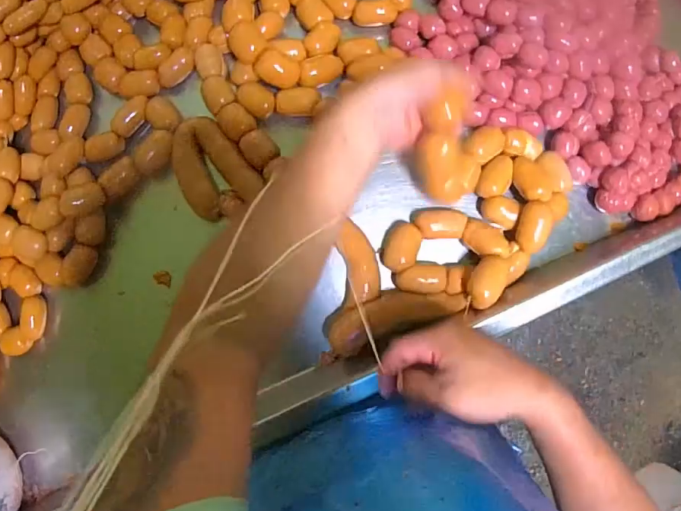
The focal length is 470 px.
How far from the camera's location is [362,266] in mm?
521

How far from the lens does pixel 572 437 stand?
1.015ft

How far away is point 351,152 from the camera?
383 mm

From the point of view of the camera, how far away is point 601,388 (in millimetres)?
1287

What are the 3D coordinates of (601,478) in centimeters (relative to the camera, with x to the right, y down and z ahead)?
(20.7, 17.1, 29.7)

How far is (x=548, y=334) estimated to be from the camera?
128.8 centimetres

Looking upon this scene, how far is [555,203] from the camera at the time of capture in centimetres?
50.2

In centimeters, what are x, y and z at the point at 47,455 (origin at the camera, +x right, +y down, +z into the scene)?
(-42.3, 25.1, 51.7)

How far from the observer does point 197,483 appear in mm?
196

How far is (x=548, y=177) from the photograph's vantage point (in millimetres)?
508

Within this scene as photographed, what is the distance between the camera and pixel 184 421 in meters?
0.229
